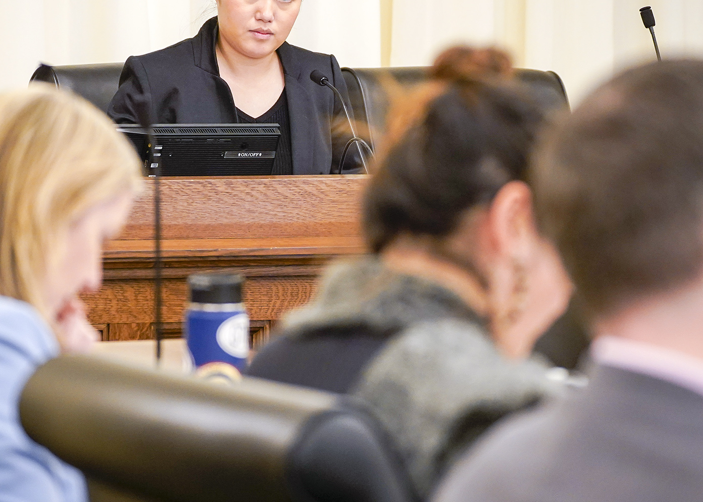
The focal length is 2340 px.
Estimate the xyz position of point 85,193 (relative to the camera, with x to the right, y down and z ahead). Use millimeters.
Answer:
(-282, -61, 2473)

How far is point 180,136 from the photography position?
5.79 metres

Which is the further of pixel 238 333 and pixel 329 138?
pixel 329 138

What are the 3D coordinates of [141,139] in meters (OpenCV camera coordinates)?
(-0.55, -0.29, 6.12)

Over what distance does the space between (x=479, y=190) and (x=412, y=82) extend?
18.0 ft

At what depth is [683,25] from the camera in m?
9.74

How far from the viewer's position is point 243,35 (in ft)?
24.8

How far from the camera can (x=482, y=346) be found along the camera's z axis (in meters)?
1.71

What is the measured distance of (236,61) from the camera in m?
7.76

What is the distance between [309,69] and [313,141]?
1.32 feet

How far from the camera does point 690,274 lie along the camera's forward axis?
1353 mm

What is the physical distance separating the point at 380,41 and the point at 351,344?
295 inches

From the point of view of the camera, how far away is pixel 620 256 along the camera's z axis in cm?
138

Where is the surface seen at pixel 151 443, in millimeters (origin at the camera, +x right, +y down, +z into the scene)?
(-125, 120, 1463)

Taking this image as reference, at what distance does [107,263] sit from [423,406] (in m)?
2.74

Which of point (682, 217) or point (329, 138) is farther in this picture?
point (329, 138)

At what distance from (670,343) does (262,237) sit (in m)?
3.79

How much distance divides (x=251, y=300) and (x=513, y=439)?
121 inches

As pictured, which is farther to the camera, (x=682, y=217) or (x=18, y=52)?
(x=18, y=52)

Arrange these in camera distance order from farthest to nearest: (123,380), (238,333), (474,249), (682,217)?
(238,333), (474,249), (123,380), (682,217)

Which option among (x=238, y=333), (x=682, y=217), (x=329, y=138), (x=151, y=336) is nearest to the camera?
(x=682, y=217)

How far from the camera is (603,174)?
4.50 feet

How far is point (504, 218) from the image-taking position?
2048 millimetres
